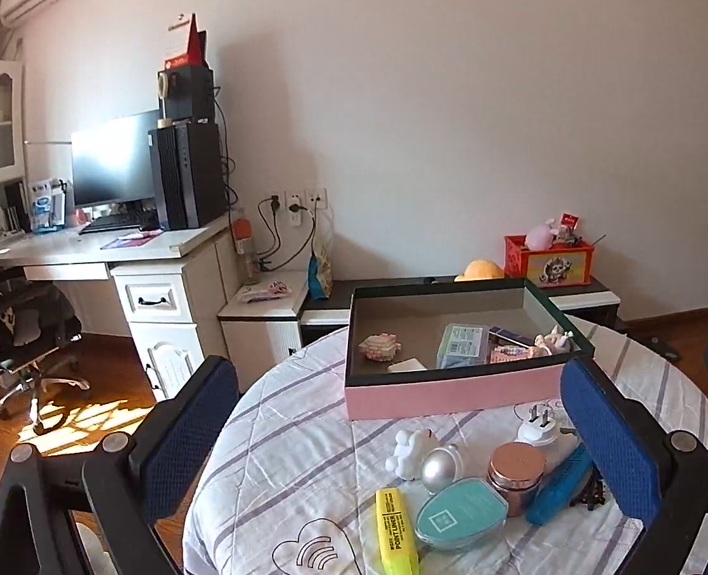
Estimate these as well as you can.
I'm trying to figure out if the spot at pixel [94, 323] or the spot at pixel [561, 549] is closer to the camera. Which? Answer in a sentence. Of the spot at pixel [94, 323] and the spot at pixel [561, 549], the lower depth value goes to the spot at pixel [561, 549].
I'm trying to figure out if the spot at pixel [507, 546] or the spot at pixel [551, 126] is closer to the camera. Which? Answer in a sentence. Of the spot at pixel [507, 546] and the spot at pixel [551, 126], the lower depth value goes to the spot at pixel [507, 546].
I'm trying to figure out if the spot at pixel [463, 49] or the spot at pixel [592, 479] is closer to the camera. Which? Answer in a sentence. Of the spot at pixel [463, 49] and the spot at pixel [592, 479], the lower depth value goes to the spot at pixel [592, 479].
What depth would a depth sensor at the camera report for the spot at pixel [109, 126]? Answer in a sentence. The spot at pixel [109, 126] is at a depth of 1.34 m.
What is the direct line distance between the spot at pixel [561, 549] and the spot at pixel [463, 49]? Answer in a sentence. The straight-line distance between the spot at pixel [561, 549] and the spot at pixel [463, 49] is 1.60 m.
